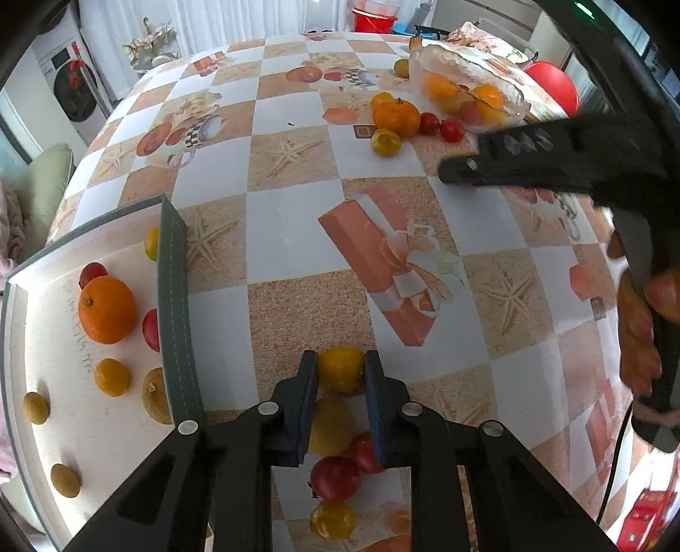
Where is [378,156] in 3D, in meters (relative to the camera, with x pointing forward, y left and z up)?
(0.181, -0.028, 0.088)

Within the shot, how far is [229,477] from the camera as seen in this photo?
1.80 inches

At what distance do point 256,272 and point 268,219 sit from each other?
0.036 metres

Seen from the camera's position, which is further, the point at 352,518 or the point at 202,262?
the point at 202,262

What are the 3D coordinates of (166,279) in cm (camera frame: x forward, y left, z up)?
(11.0, 8.5, -0.1)

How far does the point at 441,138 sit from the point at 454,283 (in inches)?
5.33

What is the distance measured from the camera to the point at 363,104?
21.0 centimetres

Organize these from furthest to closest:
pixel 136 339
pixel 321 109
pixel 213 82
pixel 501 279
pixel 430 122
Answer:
pixel 213 82 > pixel 321 109 > pixel 430 122 > pixel 501 279 > pixel 136 339

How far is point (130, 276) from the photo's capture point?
0.131 metres

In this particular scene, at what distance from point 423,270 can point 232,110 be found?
0.737ft

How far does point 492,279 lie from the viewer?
146mm

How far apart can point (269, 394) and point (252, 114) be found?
0.227 metres

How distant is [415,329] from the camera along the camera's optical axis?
13.3 centimetres

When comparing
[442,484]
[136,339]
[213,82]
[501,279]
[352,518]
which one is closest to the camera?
[442,484]

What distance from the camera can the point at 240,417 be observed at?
0.070 meters

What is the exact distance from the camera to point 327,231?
0.153m

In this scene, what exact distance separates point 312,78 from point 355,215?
198mm

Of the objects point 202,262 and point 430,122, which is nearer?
point 202,262

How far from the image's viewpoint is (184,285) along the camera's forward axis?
13.2 centimetres

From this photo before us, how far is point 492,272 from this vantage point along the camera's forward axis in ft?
0.486

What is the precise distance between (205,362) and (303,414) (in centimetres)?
7.5

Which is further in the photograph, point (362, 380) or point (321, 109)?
point (321, 109)

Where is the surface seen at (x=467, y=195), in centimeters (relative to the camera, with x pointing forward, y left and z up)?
(17.2, -9.2, 6.0)
